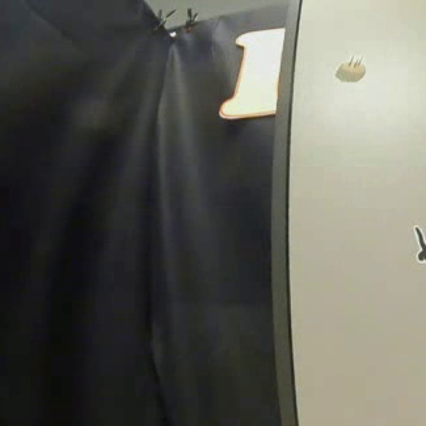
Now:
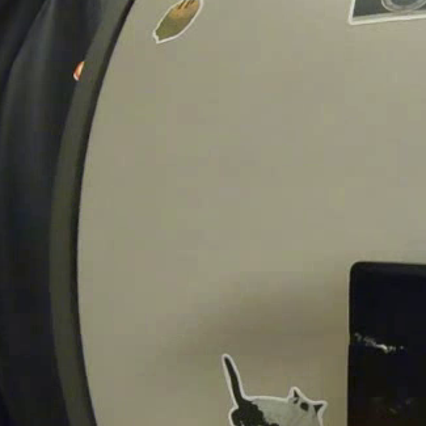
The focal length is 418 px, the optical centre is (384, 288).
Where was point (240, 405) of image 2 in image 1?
out of view
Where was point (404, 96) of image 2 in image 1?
out of view
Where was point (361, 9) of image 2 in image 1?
out of view
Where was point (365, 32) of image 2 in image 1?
out of view
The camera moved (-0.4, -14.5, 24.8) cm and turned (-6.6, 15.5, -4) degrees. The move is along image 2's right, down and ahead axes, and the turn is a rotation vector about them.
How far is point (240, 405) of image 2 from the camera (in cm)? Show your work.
Same point in image 1: out of view, so can't triangulate
Depth by eye ≈ 15.8 cm
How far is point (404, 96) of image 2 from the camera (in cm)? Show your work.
Same point in image 1: out of view, so can't triangulate
Depth by eye ≈ 13.6 cm
